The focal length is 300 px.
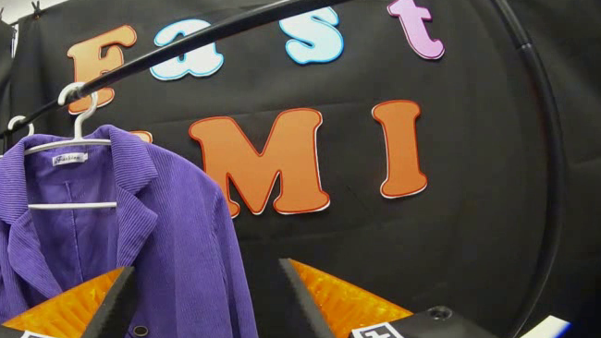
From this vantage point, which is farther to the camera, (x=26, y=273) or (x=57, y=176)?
(x=57, y=176)

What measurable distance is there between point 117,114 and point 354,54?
780 millimetres

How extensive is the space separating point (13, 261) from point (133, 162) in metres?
0.230

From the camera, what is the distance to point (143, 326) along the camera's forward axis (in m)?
0.339

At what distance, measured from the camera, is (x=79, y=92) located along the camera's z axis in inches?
12.38

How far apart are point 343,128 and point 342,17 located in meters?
0.424

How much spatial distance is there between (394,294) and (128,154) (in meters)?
0.890

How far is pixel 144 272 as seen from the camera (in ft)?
1.115

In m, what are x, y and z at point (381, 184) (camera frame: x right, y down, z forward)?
(0.242, 0.053, 0.852)

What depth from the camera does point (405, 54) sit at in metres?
0.877

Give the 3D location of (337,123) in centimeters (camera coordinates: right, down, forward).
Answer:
(11.2, -14.4, 84.2)

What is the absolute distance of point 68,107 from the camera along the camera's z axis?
75.1 cm

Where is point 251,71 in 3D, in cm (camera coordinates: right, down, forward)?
(-13.1, -32.4, 82.0)

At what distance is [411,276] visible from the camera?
0.857 meters

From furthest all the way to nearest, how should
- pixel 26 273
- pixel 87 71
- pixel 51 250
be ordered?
pixel 87 71 > pixel 51 250 > pixel 26 273

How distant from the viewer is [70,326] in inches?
2.68

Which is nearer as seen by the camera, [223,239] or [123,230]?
[123,230]

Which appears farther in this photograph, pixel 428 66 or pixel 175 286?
pixel 428 66

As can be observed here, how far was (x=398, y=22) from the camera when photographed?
34.74 inches

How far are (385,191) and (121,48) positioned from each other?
0.990 m

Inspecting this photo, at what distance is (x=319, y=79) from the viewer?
84.0cm

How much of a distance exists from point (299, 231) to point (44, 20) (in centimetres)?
136.4

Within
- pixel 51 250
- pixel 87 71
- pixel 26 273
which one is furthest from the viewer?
pixel 87 71
